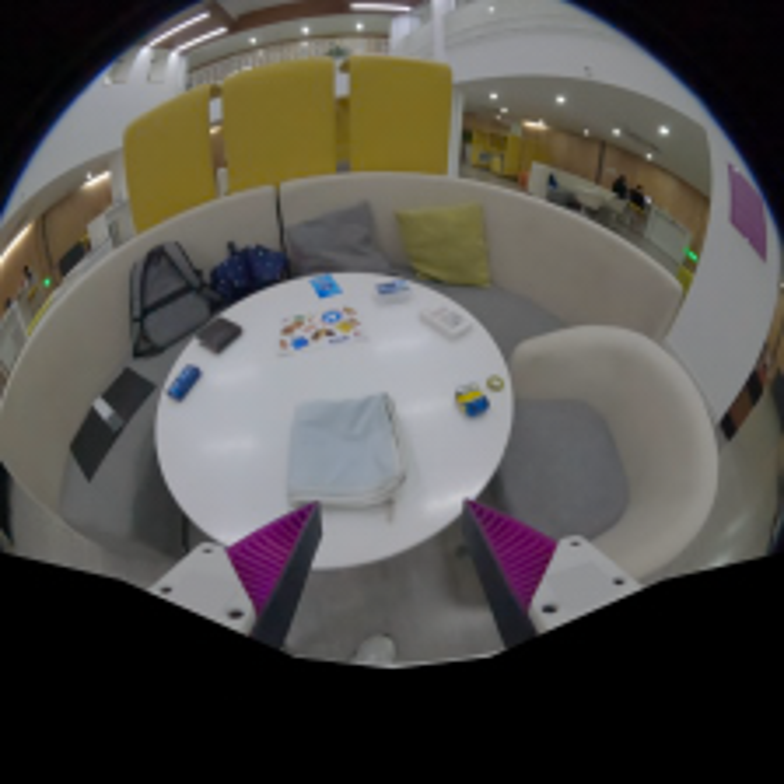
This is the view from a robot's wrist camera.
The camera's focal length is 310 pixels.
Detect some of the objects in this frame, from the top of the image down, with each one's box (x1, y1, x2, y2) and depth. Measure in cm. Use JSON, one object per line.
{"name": "yellow-green pillow", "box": [396, 203, 490, 287], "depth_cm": 128.3}
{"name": "gray pillow", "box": [287, 203, 392, 276], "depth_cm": 126.4}
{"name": "gray backpack", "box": [130, 242, 220, 357], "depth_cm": 102.8}
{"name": "blue packet", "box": [312, 273, 343, 298], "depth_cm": 86.9}
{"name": "sticker sheet", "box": [276, 304, 368, 357], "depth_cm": 72.8}
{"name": "white box", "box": [420, 304, 472, 336], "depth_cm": 72.9}
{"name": "black wallet", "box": [196, 318, 242, 354], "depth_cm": 69.4}
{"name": "blue can", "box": [168, 364, 203, 402], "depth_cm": 60.8}
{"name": "light blue folded cloth", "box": [287, 396, 406, 508], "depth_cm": 50.7}
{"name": "gray pillow", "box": [486, 399, 630, 539], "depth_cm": 70.8}

